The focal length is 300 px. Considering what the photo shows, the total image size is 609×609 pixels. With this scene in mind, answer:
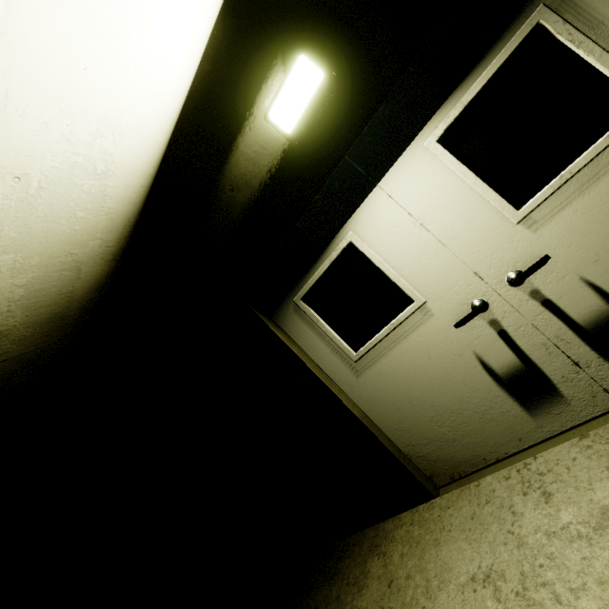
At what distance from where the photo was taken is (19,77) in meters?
1.41

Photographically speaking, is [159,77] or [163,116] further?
[163,116]

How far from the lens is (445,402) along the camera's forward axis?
2.45m

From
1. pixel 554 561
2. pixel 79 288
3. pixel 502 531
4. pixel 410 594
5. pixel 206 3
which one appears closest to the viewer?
pixel 554 561

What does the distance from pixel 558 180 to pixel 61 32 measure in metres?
2.67

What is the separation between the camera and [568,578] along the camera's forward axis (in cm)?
148

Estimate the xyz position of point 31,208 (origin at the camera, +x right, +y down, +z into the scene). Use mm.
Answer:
(-1692, -593, 1890)

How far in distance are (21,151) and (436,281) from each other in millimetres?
2627

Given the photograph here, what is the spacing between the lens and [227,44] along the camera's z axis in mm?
2047

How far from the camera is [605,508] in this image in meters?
1.58

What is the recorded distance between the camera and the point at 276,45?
2.12 metres

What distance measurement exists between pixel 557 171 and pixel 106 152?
9.15ft

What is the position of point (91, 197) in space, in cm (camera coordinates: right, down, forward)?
(-149, -75, 214)

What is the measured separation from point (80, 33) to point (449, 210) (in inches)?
88.1

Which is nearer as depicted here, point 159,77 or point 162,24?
point 162,24

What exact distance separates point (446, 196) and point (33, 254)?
2.88 metres

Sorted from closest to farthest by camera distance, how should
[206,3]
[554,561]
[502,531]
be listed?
[554,561] → [206,3] → [502,531]

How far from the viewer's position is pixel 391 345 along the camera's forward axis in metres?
2.51

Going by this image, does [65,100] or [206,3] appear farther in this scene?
[206,3]

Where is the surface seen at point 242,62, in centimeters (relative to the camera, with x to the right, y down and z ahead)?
(-46, -178, 223)

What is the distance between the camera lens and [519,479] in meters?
2.12

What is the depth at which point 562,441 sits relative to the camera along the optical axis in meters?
2.12

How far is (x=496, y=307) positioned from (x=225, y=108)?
2548mm
